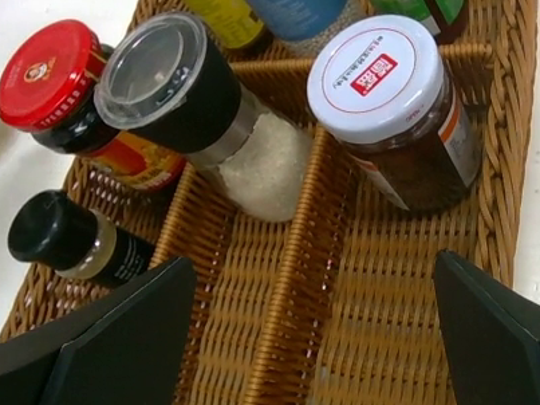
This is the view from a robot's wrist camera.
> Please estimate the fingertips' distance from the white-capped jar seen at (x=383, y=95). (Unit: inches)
3.9 inches.
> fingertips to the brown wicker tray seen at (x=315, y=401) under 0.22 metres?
Yes.
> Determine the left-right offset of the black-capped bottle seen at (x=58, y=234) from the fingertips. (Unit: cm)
13.4 centimetres left.
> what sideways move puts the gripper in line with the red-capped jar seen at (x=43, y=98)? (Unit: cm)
13.7 centimetres left.
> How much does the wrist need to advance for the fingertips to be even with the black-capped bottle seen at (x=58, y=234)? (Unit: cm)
7.8 centimetres.
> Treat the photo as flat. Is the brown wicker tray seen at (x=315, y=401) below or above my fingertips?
Below.
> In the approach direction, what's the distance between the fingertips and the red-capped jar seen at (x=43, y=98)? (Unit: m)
0.125 metres.
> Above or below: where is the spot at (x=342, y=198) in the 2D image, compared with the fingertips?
Above.
